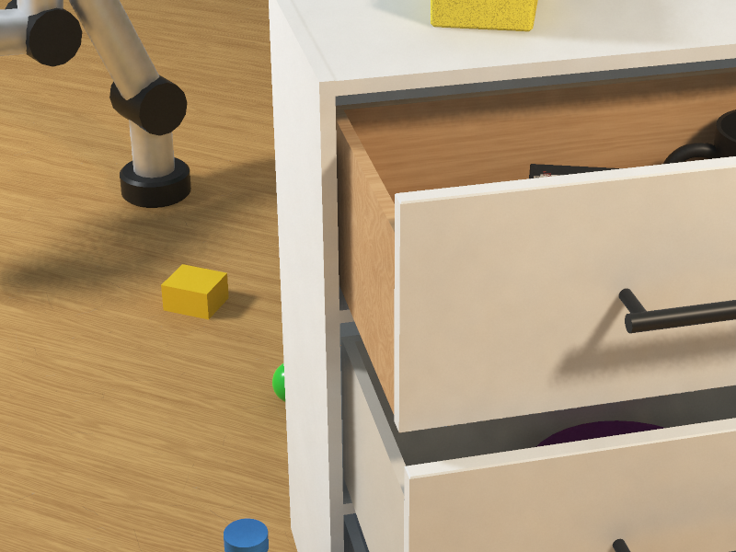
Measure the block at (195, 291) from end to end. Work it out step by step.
Real size ≈ 7.7 cm
Opposite edges: (161, 285), (228, 298)
Size in pixels = √((228 − 161)² + (298 − 285)²) = 68 px
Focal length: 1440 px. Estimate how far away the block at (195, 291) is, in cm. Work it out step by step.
Depth = focal length × real size / size in pixels = 1440 × 7.7 / 68 = 163.1 cm
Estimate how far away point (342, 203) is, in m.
0.933
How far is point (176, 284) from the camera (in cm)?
158.3
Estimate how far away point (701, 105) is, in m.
0.994
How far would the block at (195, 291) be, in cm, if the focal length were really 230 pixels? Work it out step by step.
Depth = focal length × real size / size in pixels = 230 × 7.7 / 68 = 26.0 cm
